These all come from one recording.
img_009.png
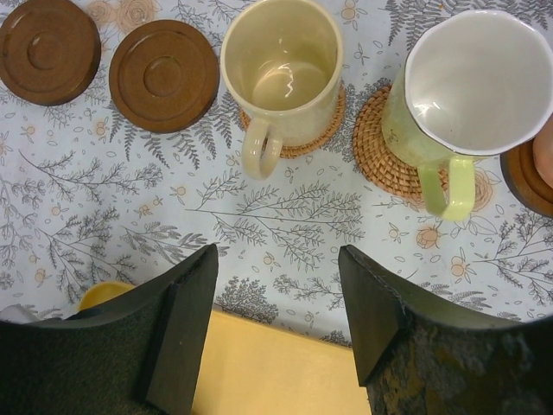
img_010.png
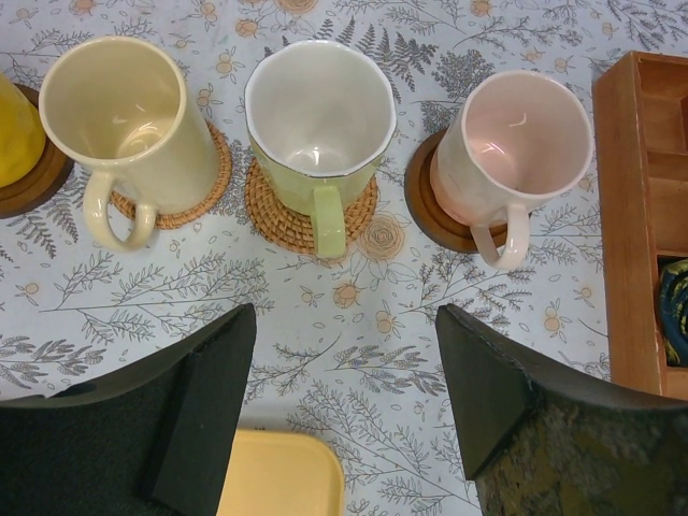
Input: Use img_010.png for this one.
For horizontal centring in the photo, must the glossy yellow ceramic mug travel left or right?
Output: right
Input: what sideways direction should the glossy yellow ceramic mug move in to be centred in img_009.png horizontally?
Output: left
